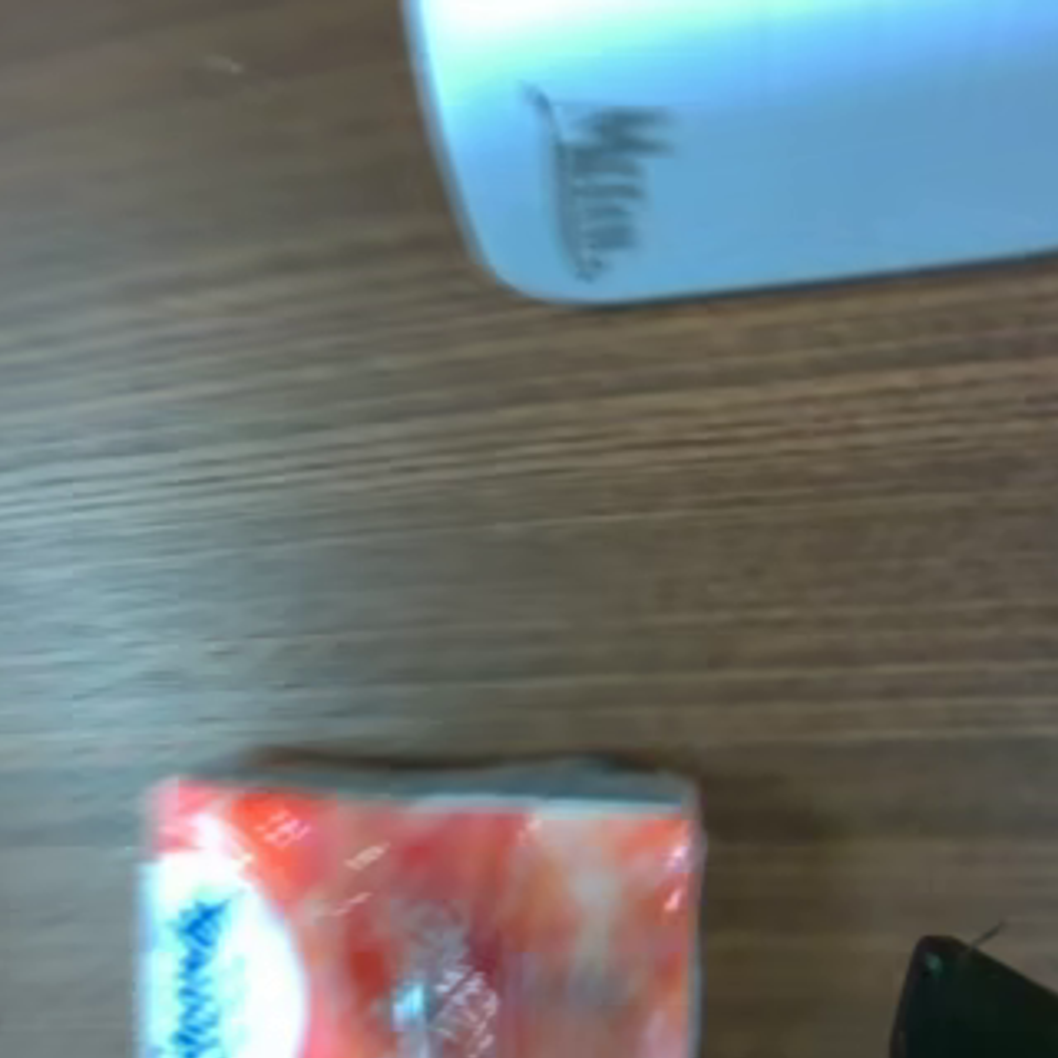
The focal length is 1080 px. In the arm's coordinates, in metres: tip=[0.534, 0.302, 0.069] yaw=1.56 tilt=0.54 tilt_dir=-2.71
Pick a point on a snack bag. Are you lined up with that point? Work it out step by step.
Snack bag: at (424, 927)
Spot straight below the gripper: (459, 890)
Gap right in the picture ~ -0.004 m
Gap up in the picture ~ -0.005 m
Picture right, in the arm's axes = (cos(yaw), sin(yaw)) = (cos(1.56), sin(1.56)) = (0.011, 1.000)
Picture up, in the arm's axes = (-sin(yaw), cos(yaw)) = (-1.000, 0.011)
Move = gap right * picture right + gap up * picture up = -0.004 * (0.011, 1.000) + (-0.005) * (-1.000, 0.011) = (0.005, -0.004) m
New position = tip + move = (0.534, 0.302) + (0.005, -0.004) = (0.539, 0.298) m
Distance to move = sqrt(0.005**2 + (-0.004)**2) = 0.006 m
Lined up (within 0.02 m)? 0.006 < 0.02, so yes
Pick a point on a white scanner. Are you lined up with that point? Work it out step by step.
White scanner: at (702, 147)
Spot straight below the gripper: (459, 890)
Gap right in the picture ~ 0.030 m
Gap up in the picture ~ 0.085 m
Picture right, in the arm's axes = (cos(yaw), sin(yaw)) = (cos(1.56), sin(1.56)) = (0.011, 1.000)
Picture up, in the arm's axes = (-sin(yaw), cos(yaw)) = (-1.000, 0.011)
Move = gap right * picture right + gap up * picture up = 0.030 * (0.011, 1.000) + 0.085 * (-1.000, 0.011) = (-0.085, 0.031) m
New position = tip + move = (0.534, 0.302) + (-0.085, 0.031) = (0.449, 0.333) m
Distance to move = sqrt((-0.085)**2 + 0.031**2) = 0.090 m
Lined up (within 0.02 m)? 0.090 >= 0.02, so no
